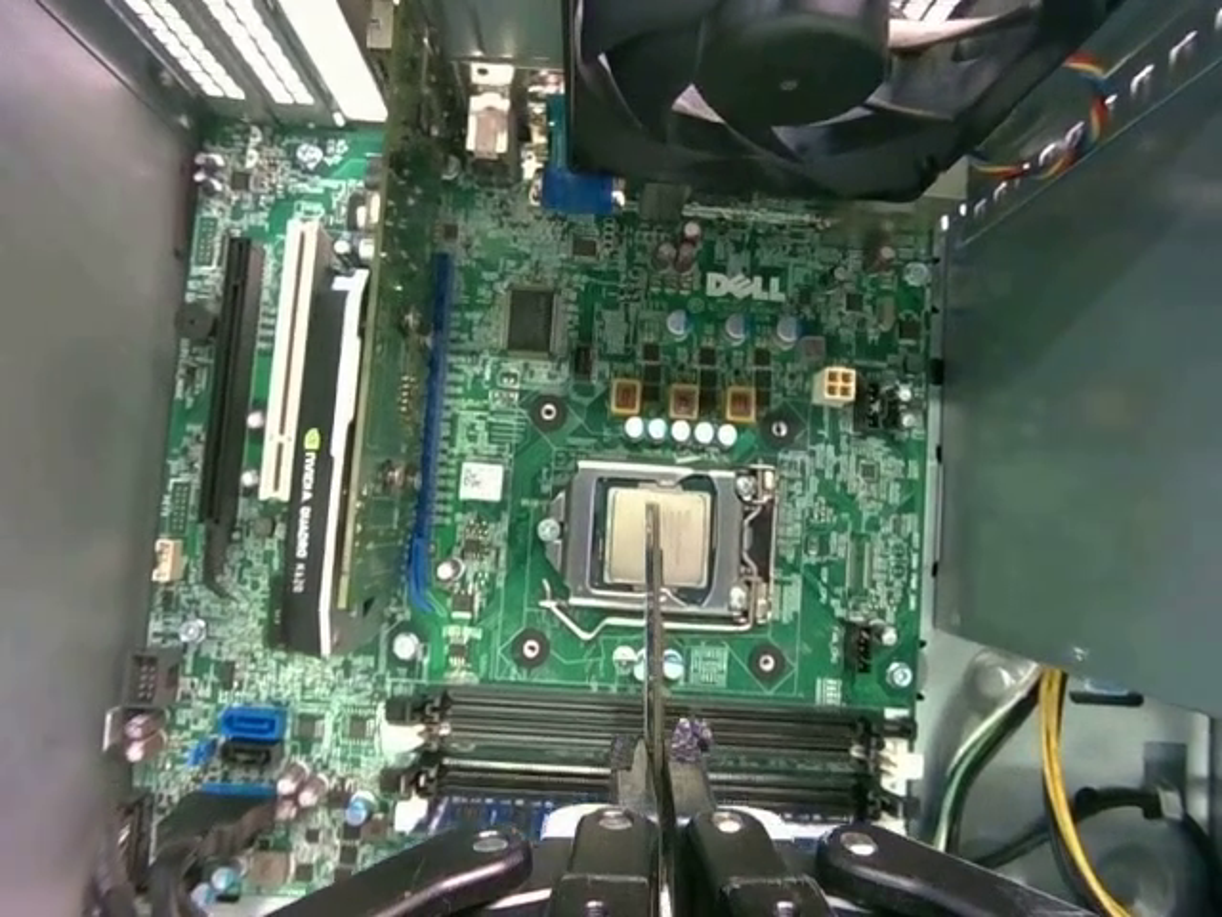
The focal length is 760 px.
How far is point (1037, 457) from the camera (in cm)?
20.2
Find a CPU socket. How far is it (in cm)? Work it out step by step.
Location: (715, 511)
Edges: (562, 536), (772, 544)
Apparent span = √((772 - 562)² + (544 - 536)²) = 210 px
Physical span ≈ 6.7 cm
Distance from the camera = focal length · physical span / apparent span = 760 · 6.7 / 210 = 24.2 cm
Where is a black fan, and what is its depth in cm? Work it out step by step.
Location: (736, 96)
Edges: (569, 100), (1020, 100)
Apparent span = 1020 - 569 = 451 px
Physical span ≈ 9.5 cm
Distance from the camera = focal length · physical span / apparent span = 760 · 9.5 / 451 = 16.0 cm
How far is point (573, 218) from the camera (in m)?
0.249
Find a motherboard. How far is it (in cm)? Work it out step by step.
Location: (447, 377)
Edges: (171, 434), (925, 530)
Apparent span = √((925 - 171)² + (530 - 434)²) = 760 px
Physical span ≈ 24.4 cm
Distance from the camera = focal length · physical span / apparent span = 760 · 24.4 / 760 = 24.4 cm
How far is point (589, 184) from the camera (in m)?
0.240
